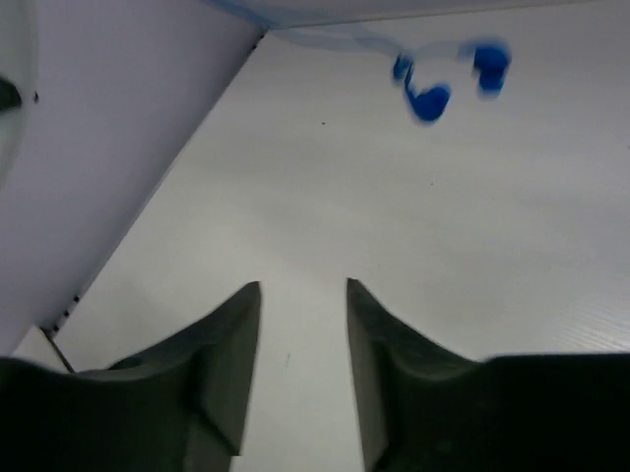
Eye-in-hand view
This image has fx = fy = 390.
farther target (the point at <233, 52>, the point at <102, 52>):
The point at <233, 52>
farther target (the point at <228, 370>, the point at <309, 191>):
The point at <309, 191>
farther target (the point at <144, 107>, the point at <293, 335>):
The point at <144, 107>
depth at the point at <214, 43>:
77.5 cm
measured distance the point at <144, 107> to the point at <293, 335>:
54.6 cm
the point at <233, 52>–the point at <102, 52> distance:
26.2 cm
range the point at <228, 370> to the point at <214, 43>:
82.4 cm
